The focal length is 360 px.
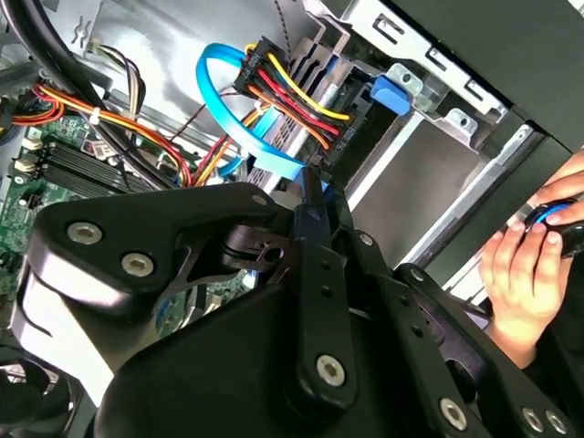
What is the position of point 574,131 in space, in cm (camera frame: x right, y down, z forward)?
(12.2, -3.7, 15.4)

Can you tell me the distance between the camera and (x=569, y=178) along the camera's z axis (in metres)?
0.35

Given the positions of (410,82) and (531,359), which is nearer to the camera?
(410,82)

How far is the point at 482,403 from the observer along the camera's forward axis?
88mm

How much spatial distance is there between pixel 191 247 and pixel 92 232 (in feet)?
0.09

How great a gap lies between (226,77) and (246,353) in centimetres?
26.3

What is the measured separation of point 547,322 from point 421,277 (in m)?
0.39

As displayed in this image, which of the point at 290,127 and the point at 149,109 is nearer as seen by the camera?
the point at 290,127

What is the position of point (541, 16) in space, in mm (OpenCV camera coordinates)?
(90, -72, 129)

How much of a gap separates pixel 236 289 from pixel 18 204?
0.688 feet

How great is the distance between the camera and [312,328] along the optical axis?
71 mm

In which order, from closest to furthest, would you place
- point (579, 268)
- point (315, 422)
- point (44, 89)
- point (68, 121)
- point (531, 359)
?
point (315, 422) < point (44, 89) < point (68, 121) < point (579, 268) < point (531, 359)

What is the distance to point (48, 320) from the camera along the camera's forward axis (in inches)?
2.79

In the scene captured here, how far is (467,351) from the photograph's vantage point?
3.84 inches

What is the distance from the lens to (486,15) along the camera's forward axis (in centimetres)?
12.7

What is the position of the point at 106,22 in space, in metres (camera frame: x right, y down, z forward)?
(-0.134, -0.141, 0.259)

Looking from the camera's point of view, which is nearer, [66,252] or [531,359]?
[66,252]

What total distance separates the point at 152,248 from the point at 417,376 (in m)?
0.06

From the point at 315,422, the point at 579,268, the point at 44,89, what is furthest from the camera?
the point at 579,268

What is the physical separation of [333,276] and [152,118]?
261 mm

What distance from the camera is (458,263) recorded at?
7.22 inches

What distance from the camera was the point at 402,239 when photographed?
227 mm

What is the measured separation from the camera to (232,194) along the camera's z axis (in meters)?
0.11
